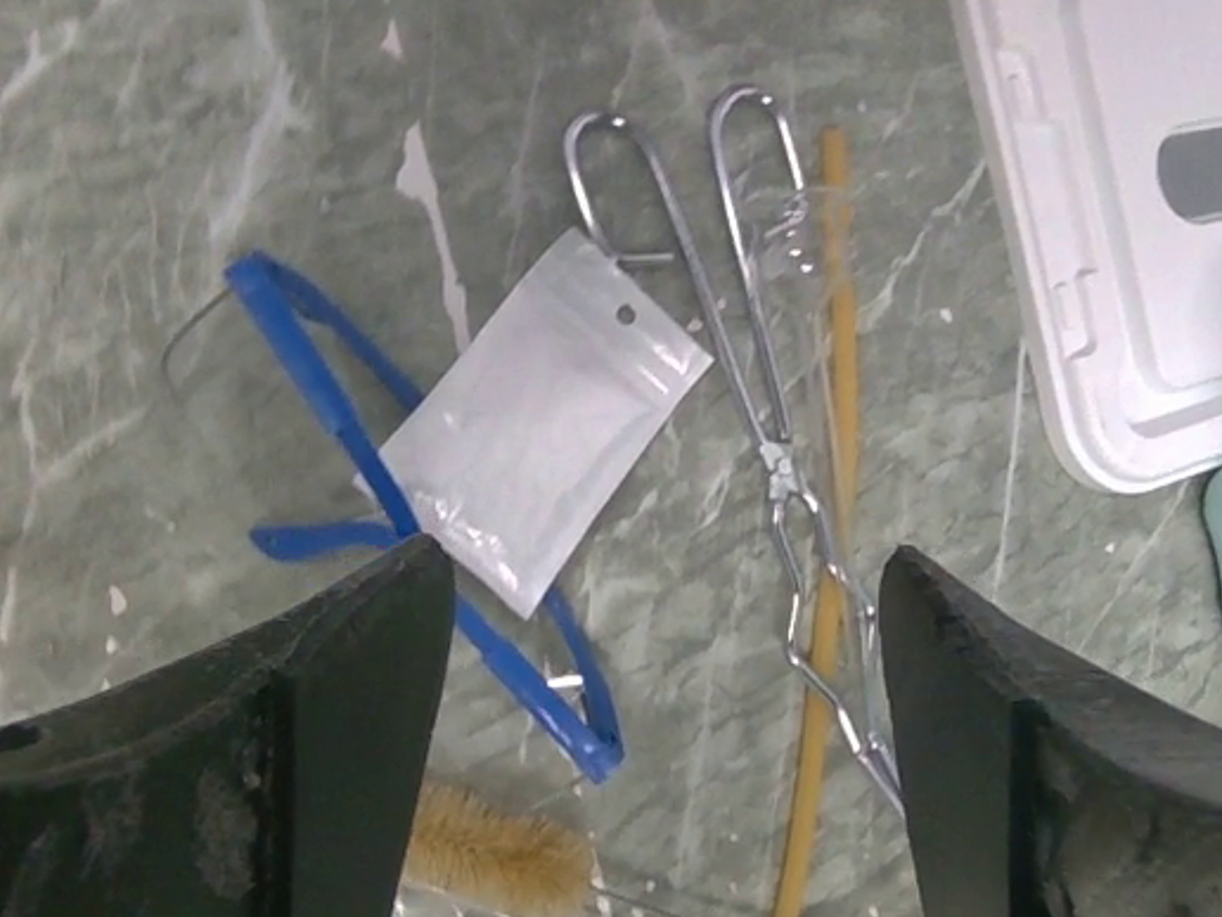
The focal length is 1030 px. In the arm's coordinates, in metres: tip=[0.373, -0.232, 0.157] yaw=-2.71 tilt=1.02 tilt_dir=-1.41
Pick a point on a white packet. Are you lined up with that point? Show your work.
White packet: at (517, 449)
Spot straight below the gripper: (478, 537)
Offset right in the image ≈ 0.010 m
Offset up in the image ≈ 0.024 m
Image right, in the arm's axes = (cos(yaw), sin(yaw)) = (cos(-2.71), sin(-2.71)) = (-0.908, -0.418)
Image up, in the arm's axes = (-sin(yaw), cos(yaw)) = (0.418, -0.908)
Move = offset right × image right + offset up × image up = 0.010 × (-0.908, -0.418) + 0.024 × (0.418, -0.908) = (0.001, -0.026) m
Target = tip + move = (0.373, -0.232) + (0.001, -0.026) = (0.374, -0.258) m
Length of the move = √(0.001² + (-0.026)²) = 0.026 m
Lined up (within 0.02 m)? 0.026 ≥ 0.02, so no
